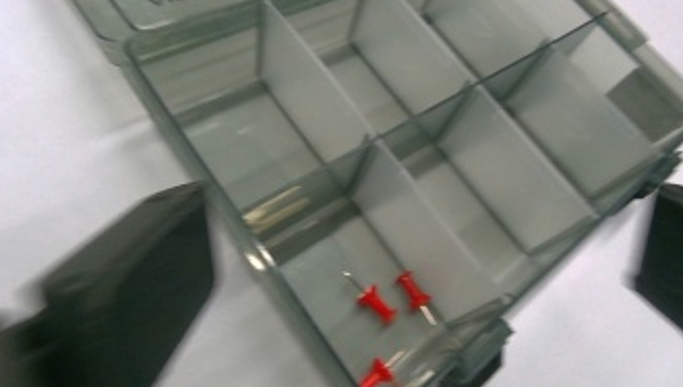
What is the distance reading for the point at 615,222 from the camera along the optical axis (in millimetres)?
199

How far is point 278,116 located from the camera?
18.5 cm

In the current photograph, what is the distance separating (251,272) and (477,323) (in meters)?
0.077

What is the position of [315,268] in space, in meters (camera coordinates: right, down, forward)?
(-0.009, 0.027, 0.162)

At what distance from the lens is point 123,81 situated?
180 mm

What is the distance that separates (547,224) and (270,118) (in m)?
0.115

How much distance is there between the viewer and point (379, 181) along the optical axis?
5.89 inches

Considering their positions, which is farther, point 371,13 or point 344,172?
point 371,13

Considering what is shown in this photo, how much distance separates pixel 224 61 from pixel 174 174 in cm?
5.4

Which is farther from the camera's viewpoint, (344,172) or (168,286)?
(344,172)

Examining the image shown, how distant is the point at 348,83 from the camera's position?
20.0 cm

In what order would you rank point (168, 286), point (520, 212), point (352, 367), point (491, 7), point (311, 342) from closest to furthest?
point (168, 286) < point (311, 342) < point (352, 367) < point (520, 212) < point (491, 7)

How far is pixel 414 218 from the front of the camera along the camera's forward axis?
143 mm

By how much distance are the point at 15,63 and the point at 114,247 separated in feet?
0.482

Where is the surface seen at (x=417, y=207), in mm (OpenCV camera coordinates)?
(24, 4, 138)

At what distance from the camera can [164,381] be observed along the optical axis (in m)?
0.140

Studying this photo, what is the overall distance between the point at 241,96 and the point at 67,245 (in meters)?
0.081

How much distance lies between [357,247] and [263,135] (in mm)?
58

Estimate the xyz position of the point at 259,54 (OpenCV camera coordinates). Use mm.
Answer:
(-31, -54, 178)

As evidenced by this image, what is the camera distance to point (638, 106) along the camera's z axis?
20.6 centimetres

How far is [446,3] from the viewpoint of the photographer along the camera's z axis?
0.702ft

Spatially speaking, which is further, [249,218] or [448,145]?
[448,145]

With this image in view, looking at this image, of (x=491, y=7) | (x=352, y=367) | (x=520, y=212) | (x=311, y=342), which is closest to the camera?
(x=311, y=342)
